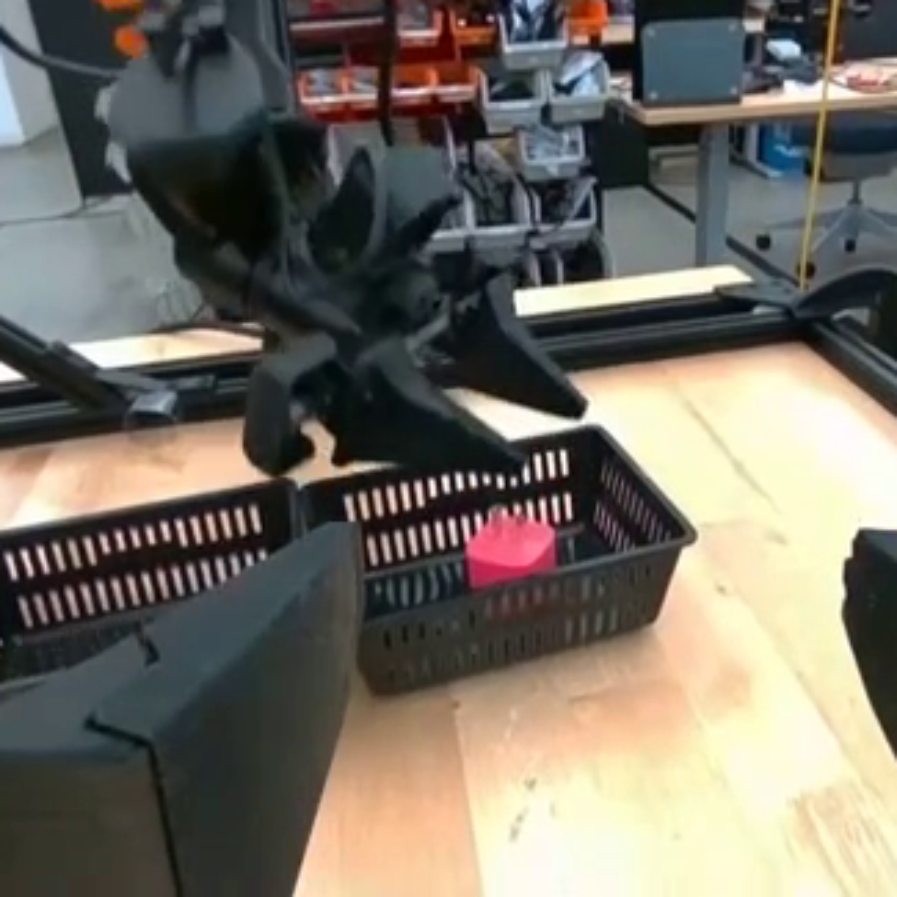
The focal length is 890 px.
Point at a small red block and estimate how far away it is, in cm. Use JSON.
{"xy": [511, 550], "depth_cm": 37.7}
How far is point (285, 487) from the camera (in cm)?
41.6
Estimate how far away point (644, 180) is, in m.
3.592
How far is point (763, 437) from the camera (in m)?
0.533
